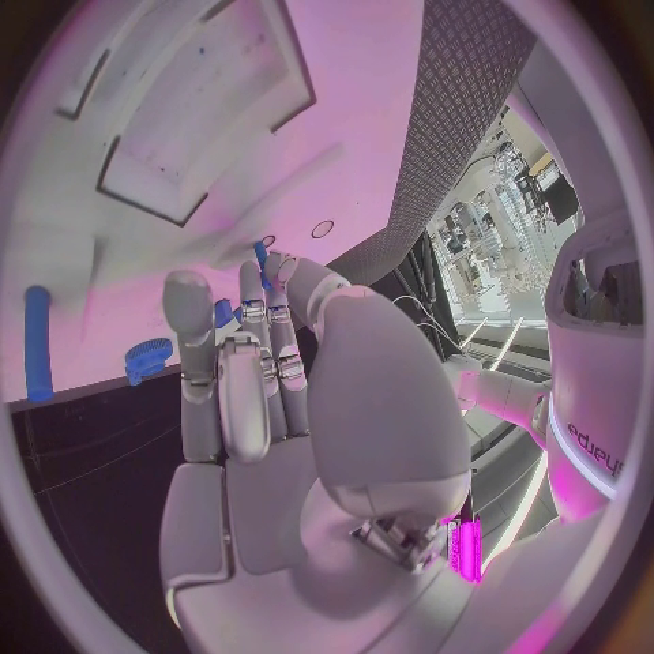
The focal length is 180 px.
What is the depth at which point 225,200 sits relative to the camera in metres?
0.082

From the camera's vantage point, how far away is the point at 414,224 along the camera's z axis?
283 millimetres

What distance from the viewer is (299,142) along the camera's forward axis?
0.074m

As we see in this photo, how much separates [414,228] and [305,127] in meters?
0.311

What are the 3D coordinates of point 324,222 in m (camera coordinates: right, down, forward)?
(0.004, -0.074, 0.154)

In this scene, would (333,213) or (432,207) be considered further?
(432,207)

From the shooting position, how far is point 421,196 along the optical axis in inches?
7.80

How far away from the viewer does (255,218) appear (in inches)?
4.18

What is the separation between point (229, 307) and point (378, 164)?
0.570 feet

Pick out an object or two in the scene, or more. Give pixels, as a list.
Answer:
- blue gear [146, 357]
- blue peg [38, 342]

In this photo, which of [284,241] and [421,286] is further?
[421,286]

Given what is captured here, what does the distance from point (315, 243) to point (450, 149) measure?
16.0 cm

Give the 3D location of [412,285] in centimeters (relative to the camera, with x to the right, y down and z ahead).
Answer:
(36.7, -13.2, 68.4)

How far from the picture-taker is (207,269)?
12.2 centimetres

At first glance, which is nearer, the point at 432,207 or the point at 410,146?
the point at 410,146

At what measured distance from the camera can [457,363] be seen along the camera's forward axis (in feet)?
1.355

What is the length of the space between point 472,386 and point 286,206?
1.705 feet

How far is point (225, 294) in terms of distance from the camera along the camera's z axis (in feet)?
0.555
